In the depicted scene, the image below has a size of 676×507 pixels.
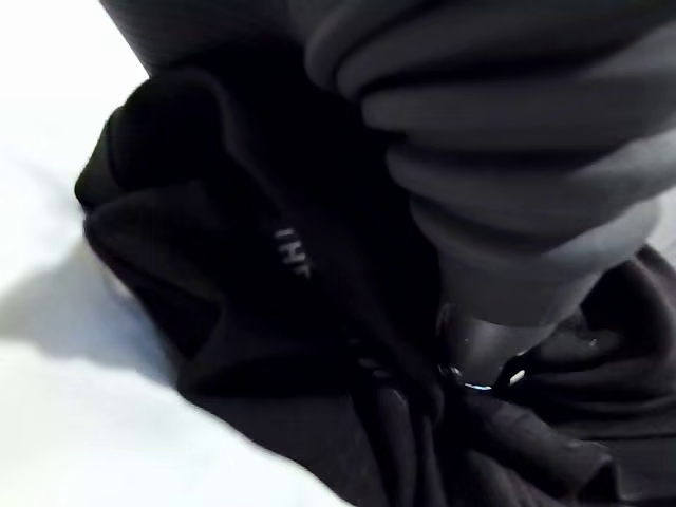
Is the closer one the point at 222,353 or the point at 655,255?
the point at 222,353

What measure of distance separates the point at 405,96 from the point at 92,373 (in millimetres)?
82

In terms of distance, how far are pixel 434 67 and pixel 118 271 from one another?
99 millimetres

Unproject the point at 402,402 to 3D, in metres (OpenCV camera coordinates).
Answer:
(0.015, 0.036, 0.082)

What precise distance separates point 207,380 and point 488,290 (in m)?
0.066

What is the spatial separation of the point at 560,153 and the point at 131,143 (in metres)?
0.082

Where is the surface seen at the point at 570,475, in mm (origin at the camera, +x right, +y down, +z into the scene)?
(50, 48, 71)

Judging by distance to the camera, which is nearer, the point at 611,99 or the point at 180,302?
the point at 611,99

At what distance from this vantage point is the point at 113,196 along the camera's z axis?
3.18 inches

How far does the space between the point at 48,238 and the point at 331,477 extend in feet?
0.358

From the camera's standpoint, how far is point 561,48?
0.127 ft

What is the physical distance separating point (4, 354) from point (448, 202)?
0.109m

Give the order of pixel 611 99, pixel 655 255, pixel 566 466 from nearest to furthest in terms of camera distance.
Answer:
pixel 611 99
pixel 566 466
pixel 655 255

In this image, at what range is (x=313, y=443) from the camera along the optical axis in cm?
7.5

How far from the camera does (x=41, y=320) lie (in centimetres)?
7.1

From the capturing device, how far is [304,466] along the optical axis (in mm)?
73

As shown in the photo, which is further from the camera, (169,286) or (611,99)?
(169,286)

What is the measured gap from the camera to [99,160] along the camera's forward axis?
0.077 metres

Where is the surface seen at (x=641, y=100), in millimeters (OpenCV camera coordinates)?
(37, -20, 40)

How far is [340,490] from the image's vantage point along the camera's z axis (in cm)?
7.4

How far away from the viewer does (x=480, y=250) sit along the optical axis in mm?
55

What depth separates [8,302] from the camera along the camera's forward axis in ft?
0.251

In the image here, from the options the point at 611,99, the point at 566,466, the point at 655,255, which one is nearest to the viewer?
the point at 611,99
